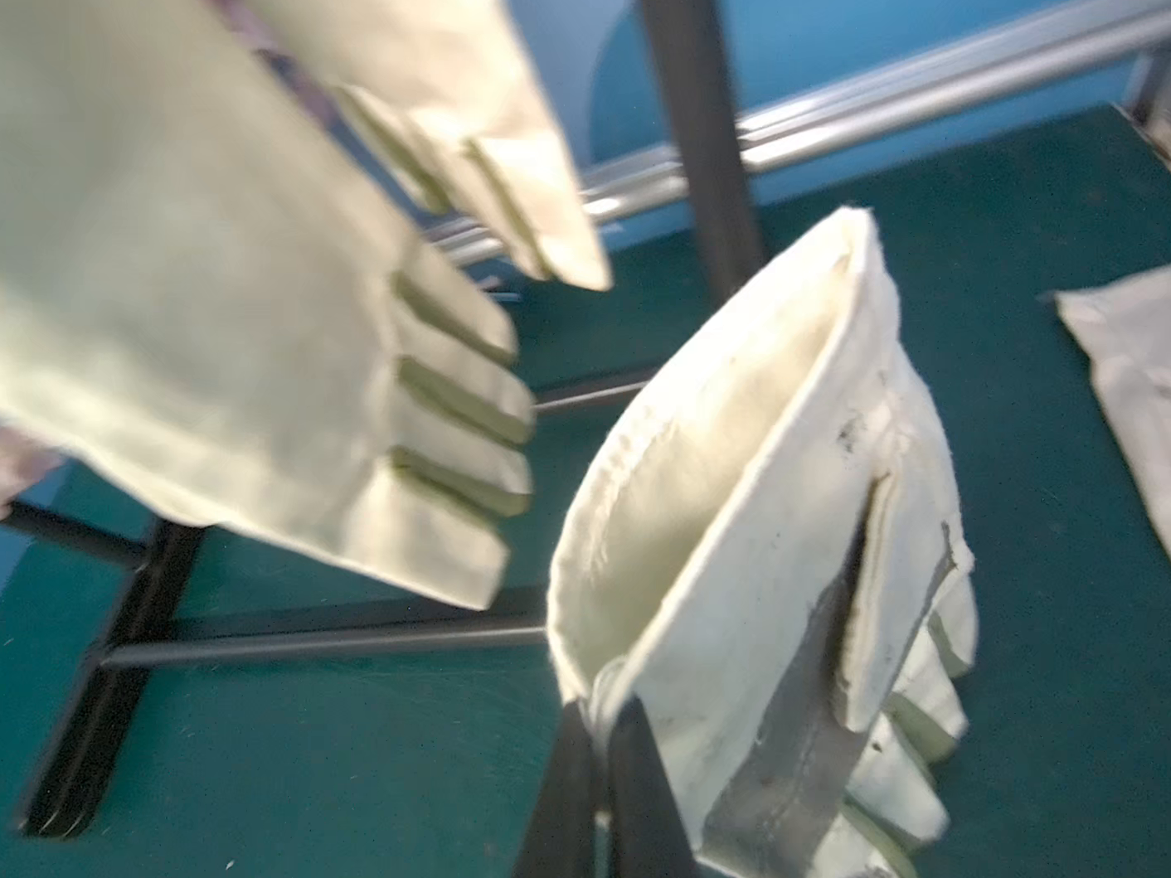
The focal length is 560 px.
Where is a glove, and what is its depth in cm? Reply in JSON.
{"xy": [89, 229], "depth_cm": 13.5}
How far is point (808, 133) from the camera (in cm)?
42.1
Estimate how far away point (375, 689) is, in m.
0.400
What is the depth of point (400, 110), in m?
0.223
